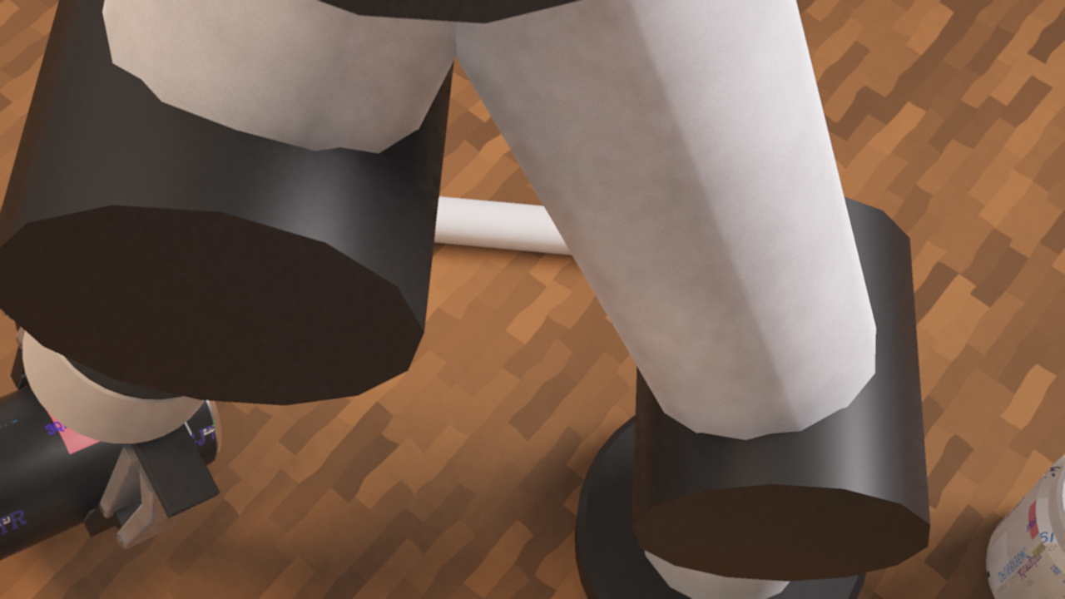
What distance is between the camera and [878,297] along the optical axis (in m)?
0.513

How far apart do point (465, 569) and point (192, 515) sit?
139 mm

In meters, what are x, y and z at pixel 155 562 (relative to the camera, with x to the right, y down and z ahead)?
(-0.185, 0.129, 0.700)

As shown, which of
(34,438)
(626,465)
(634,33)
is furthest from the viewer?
(626,465)

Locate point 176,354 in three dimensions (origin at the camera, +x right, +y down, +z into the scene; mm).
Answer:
(-93, 15, 375)

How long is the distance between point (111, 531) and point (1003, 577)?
433 millimetres

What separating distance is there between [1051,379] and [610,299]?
16.45 inches

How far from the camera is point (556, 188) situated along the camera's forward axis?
1.189 feet

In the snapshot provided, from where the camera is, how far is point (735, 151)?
13.63 inches

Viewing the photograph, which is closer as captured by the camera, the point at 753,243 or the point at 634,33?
the point at 634,33

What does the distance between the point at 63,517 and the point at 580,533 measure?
0.234 metres

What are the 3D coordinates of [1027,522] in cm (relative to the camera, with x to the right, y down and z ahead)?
(22.3, 10.0, 64.2)

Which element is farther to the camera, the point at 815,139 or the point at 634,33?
the point at 815,139

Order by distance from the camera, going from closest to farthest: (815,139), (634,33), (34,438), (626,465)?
(634,33) < (815,139) < (34,438) < (626,465)

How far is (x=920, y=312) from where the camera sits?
30.34 inches

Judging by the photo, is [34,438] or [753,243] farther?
[34,438]

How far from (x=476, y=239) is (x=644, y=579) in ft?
0.692

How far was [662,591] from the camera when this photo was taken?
0.661 m

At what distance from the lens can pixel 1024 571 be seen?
2.138 feet

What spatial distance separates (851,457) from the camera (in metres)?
0.476

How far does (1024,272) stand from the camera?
2.569 ft

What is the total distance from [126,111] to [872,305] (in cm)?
28.7

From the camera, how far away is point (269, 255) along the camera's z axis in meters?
0.324
